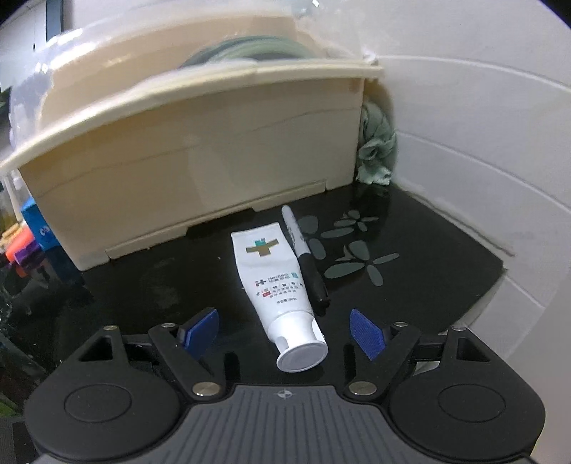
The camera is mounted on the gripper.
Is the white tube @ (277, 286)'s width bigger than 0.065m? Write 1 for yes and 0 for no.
0
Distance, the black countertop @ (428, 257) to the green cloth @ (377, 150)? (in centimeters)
16.0cm
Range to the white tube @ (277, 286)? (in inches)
6.9in
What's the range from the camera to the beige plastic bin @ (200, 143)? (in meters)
0.221m
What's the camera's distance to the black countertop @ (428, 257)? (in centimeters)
22.2cm
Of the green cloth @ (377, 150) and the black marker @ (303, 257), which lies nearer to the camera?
the black marker
